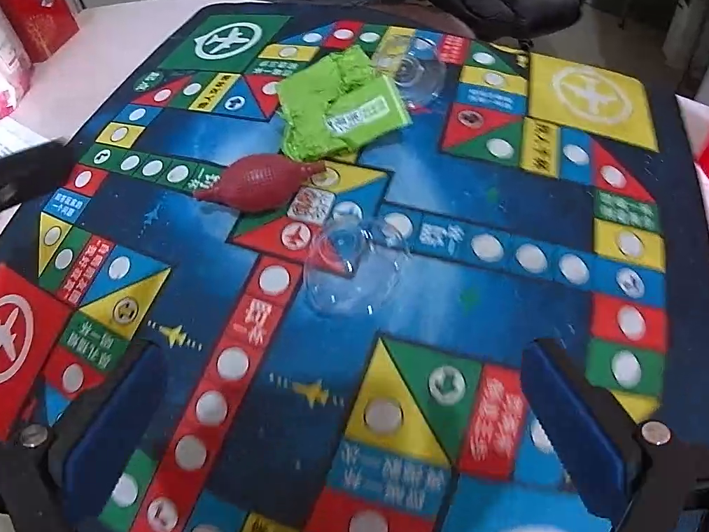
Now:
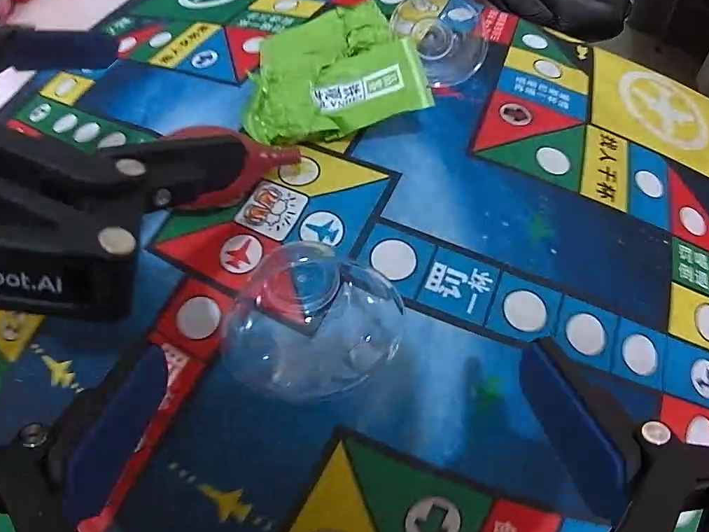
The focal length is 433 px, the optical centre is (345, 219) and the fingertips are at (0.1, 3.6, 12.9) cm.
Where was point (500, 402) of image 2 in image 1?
[477, 302]
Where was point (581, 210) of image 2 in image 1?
[522, 179]
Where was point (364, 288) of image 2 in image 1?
[381, 245]
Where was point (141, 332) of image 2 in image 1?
[235, 296]
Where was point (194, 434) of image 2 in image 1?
[283, 353]
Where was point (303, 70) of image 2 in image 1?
[315, 106]
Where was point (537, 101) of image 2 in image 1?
[486, 106]
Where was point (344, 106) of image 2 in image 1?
[349, 130]
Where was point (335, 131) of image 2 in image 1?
[346, 147]
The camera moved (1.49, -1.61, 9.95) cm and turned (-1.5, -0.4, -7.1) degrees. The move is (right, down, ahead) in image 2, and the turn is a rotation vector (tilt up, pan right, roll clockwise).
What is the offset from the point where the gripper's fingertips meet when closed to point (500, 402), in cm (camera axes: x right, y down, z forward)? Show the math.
In image 1: (477, 302)
Lens distortion: too large to triangulate
Depth by eye ≈ 14.6 cm
Right of the camera ≈ 5.9 cm
Down from the camera ≈ 6.9 cm
Offset = (right, down, depth) − fingertips = (5.9, 6.9, 14.6) − (0.1, 3.6, 12.9) = (5.8, 3.3, 1.7) cm
Between the fingers? no
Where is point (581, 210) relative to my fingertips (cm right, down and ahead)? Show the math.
In image 1: (522, 179)
Lens distortion: too large to triangulate
Depth by eye ≈ 19.5 cm
Right of the camera ≈ 12.0 cm
Down from the camera ≈ -0.5 cm
Offset = (right, down, depth) − fingertips = (12.0, -0.5, 19.5) − (0.1, 3.6, 12.9) = (11.9, -4.1, 6.6) cm
Between the fingers? no
